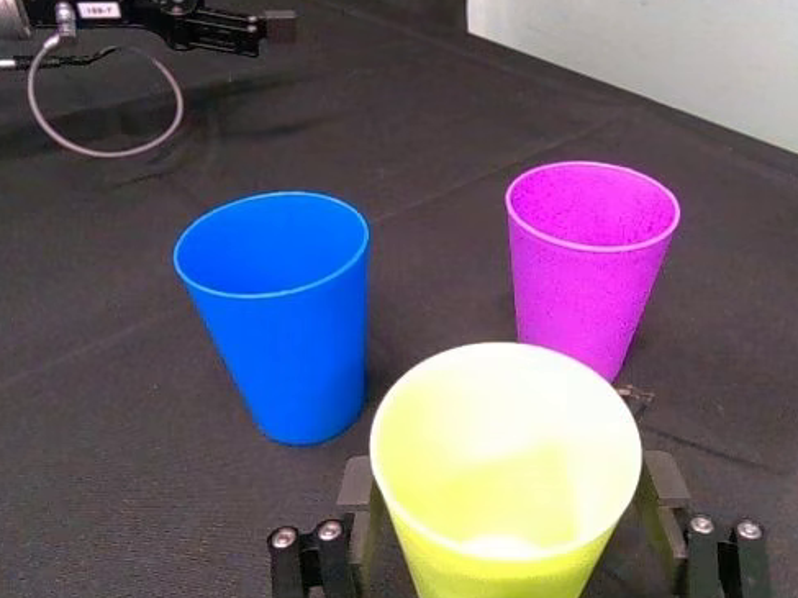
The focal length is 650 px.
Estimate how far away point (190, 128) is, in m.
0.476
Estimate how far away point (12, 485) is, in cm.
23.5
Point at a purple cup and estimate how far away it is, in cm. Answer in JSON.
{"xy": [590, 225], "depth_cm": 28.0}
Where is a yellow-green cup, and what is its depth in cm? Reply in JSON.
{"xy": [507, 448], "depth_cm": 19.0}
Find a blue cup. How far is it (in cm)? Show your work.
Position in the image: (271, 266)
Opposite edges: (246, 198), (358, 413)
Size in the image = sqrt((358 - 246)^2 + (413 - 198)^2) = 242 px
True size: about 9.2 cm
Depth = focal length * true size / size in the image = 650 * 9.2 / 242 = 24.7 cm
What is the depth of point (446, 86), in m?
0.546
